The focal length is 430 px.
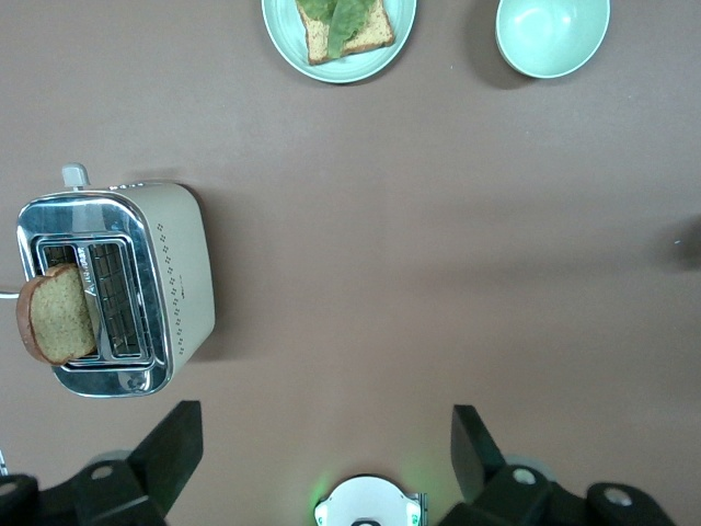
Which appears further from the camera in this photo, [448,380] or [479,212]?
[448,380]

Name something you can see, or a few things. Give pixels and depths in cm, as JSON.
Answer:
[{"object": "toaster", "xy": [182, 274], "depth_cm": 53.9}]

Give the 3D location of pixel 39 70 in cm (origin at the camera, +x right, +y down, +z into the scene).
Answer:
(-44.1, -27.7, 59.2)

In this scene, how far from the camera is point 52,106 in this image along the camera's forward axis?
0.603 metres

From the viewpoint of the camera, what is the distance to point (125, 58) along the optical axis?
584mm

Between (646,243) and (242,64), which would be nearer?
(242,64)

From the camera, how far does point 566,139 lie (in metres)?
0.597

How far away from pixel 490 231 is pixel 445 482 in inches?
17.78

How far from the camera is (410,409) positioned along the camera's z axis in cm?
71.3

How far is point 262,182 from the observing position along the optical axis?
0.623 meters

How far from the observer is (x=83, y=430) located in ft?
2.421

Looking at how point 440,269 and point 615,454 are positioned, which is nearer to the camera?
point 440,269

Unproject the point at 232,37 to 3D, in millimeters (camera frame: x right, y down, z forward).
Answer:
(-165, -313, 574)

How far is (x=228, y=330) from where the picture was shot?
0.684 meters

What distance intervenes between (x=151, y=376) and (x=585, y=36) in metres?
0.682

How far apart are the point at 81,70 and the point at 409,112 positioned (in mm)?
463

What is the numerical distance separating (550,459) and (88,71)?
948 millimetres

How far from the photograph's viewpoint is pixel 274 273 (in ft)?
2.158
